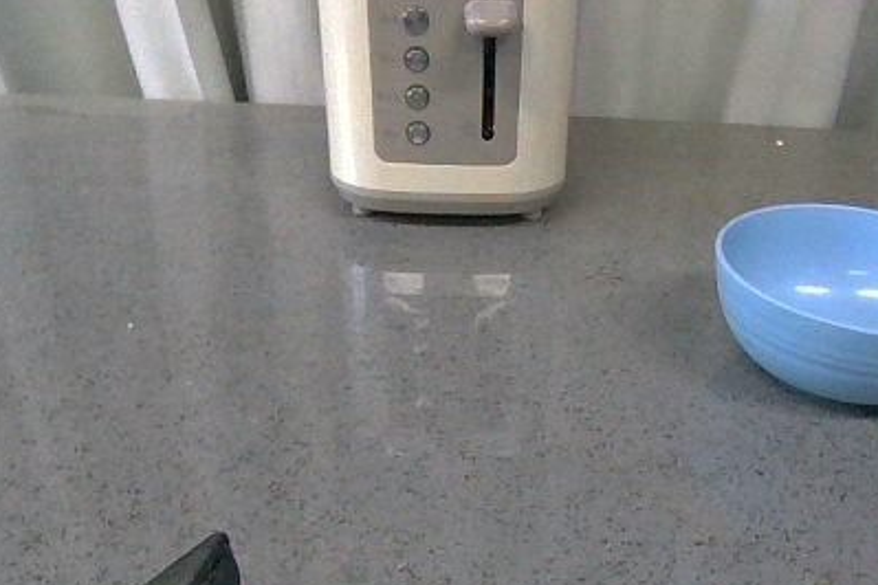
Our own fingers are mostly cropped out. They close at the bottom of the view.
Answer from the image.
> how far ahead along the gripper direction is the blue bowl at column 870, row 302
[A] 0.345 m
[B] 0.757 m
A
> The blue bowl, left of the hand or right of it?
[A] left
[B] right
B
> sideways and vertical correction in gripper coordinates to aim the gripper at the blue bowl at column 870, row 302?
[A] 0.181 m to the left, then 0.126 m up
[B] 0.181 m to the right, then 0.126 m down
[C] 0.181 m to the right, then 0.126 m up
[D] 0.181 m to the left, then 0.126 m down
B
